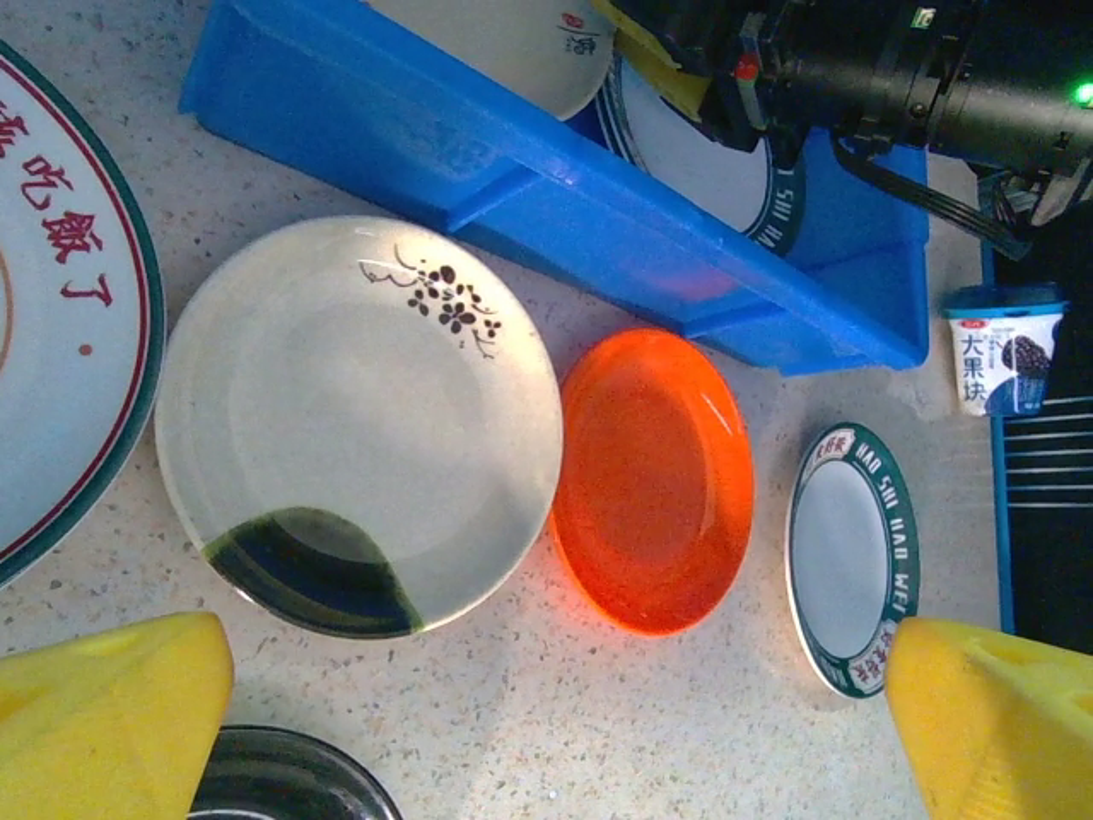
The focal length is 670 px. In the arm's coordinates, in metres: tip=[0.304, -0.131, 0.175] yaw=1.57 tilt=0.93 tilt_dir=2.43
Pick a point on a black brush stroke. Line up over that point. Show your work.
Black brush stroke: pixel (316, 571)
Spot straight below the gripper: (243, 585)
Offset right in the image ≈ 0.026 m
Offset up in the image ≈ 0.003 m
Image right, in the arm's axes = (cos(yaw), sin(yaw)) = (cos(1.57), sin(1.57)) = (0.001, 1.000)
Image up, in the arm's axes = (-sin(yaw), cos(yaw)) = (-1.000, 0.001)
Move = offset right × image right + offset up × image up = 0.026 × (0.001, 1.000) + 0.003 × (-1.000, 0.001) = (-0.003, 0.026) m
Target = tip + move = (0.304, -0.131) + (-0.003, 0.026) = (0.301, -0.105) m
Length of the move = √((-0.003)² + 0.026²) = 0.026 m
Lined up before the move (within 0.02 m)? 0.026 ≥ 0.02, so no
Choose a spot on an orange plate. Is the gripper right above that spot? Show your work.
Orange plate: pixel (654, 479)
Spot straight below the gripper: (243, 585)
Offset right in the image ≈ 0.203 m
Offset up in the image ≈ 0.043 m
Image right, in the arm's axes = (cos(yaw), sin(yaw)) = (cos(1.57), sin(1.57)) = (0.001, 1.000)
Image up, in the arm's axes = (-sin(yaw), cos(yaw)) = (-1.000, 0.001)
Move = offset right × image right + offset up × image up = 0.203 × (0.001, 1.000) + 0.043 × (-1.000, 0.001) = (-0.043, 0.203) m
Target = tip + move = (0.304, -0.131) + (-0.043, 0.203) = (0.261, 0.072) m
Length of the move = √((-0.043)² + 0.203²) = 0.208 m
Lined up (within 0.02 m)? 0.208 ≥ 0.02, so no
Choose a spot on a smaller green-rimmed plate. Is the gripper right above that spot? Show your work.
Smaller green-rimmed plate: pixel (851, 556)
Spot straight below the gripper: (243, 585)
Offset right in the image ≈ 0.407 m
Offset up in the image ≈ -0.001 m
Image right, in the arm's axes = (cos(yaw), sin(yaw)) = (cos(1.57), sin(1.57)) = (0.001, 1.000)
Image up, in the arm's axes = (-sin(yaw), cos(yaw)) = (-1.000, 0.001)
Move = offset right × image right + offset up × image up = 0.407 × (0.001, 1.000) + (-0.001) × (-1.000, 0.001) = (0.001, 0.407) m
Target = tip + move = (0.304, -0.131) + (0.001, 0.407) = (0.305, 0.276) m
Length of the move = √(0.001² + 0.407²) = 0.407 m
Lined up (within 0.02 m)? 0.407 ≥ 0.02, so no
